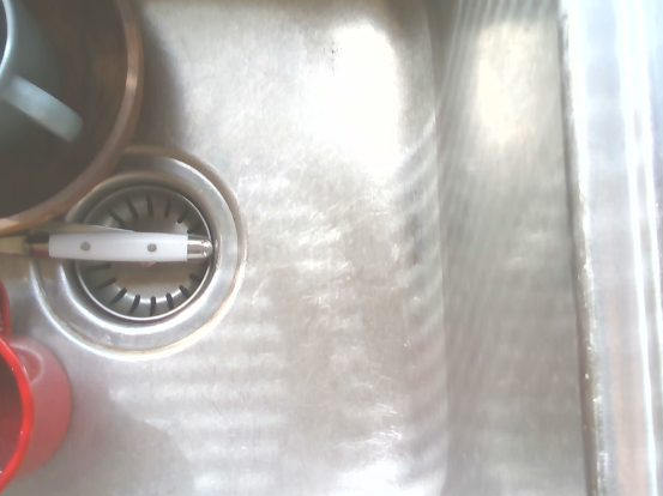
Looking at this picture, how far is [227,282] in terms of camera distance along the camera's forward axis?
400 mm

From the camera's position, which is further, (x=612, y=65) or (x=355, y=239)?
(x=355, y=239)

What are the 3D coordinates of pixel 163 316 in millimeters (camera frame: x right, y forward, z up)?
(-94, 407, -39)

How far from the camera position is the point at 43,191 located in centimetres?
38.3

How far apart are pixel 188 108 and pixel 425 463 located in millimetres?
232

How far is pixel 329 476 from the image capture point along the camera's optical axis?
1.279ft

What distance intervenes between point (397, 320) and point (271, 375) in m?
0.075

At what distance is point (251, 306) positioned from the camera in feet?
1.309

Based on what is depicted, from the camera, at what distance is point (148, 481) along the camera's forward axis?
39.0 cm

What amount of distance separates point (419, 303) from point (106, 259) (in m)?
0.172

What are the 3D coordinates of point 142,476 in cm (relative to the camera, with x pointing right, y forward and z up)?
(-10.1, 39.0, -12.2)

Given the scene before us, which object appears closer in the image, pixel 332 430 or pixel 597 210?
pixel 597 210

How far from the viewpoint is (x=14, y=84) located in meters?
0.325

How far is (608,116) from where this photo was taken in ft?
0.691

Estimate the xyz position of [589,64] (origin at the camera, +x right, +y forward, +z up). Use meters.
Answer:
(0.074, 0.211, 0.053)

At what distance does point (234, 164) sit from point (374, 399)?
0.150 meters

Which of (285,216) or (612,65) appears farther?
(285,216)

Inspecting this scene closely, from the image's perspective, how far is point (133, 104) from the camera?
35.8cm

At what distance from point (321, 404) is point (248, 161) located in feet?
0.457

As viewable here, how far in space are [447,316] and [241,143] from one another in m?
0.147

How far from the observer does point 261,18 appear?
0.404 meters
